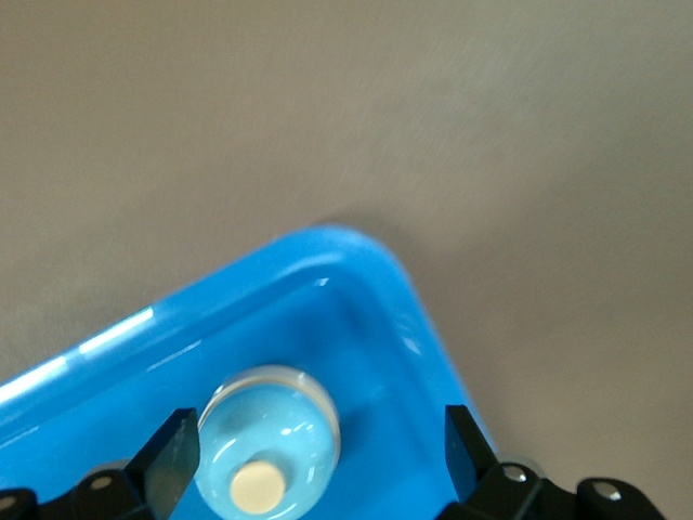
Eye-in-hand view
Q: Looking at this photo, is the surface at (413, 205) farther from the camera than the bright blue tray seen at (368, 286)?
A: yes
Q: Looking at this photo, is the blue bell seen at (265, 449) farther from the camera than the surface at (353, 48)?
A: no
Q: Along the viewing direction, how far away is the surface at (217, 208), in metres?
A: approximately 0.189 metres
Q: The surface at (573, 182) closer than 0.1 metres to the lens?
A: no
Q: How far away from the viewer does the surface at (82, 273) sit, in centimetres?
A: approximately 18.7 centimetres
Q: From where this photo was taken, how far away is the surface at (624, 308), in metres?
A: approximately 0.206 metres
